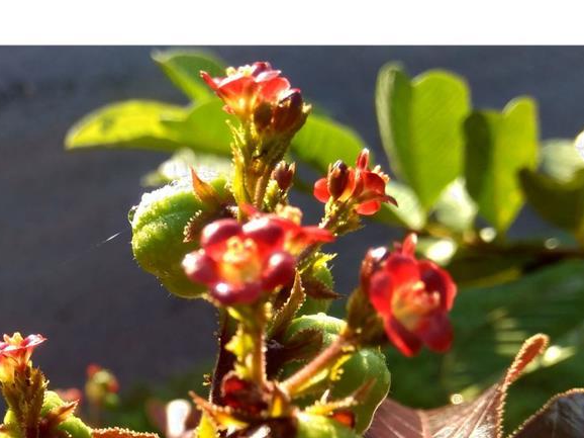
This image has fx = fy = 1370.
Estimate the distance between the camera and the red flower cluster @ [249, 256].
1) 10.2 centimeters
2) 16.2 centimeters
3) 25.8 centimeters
1
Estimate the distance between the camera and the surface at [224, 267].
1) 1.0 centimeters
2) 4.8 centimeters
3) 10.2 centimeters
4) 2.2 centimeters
3
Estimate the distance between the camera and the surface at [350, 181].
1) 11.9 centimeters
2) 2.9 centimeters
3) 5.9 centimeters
1
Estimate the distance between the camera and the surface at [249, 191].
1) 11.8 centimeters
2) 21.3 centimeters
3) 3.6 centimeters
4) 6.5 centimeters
1
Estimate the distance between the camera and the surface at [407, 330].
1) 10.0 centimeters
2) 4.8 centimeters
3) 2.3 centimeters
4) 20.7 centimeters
1
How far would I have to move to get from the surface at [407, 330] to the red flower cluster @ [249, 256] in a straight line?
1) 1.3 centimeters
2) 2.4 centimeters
1
